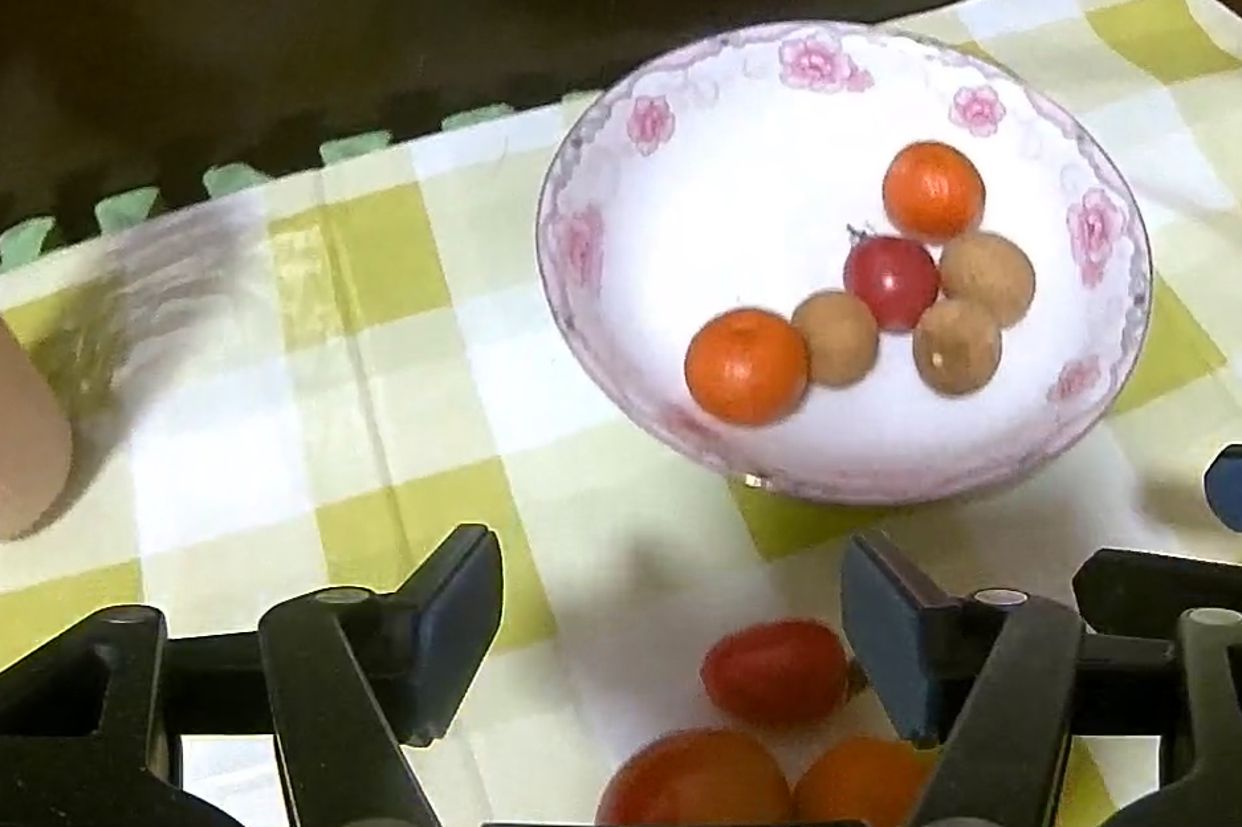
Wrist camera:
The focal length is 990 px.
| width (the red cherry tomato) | 0.027 m |
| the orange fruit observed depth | 0.194 m |
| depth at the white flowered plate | 0.287 m |
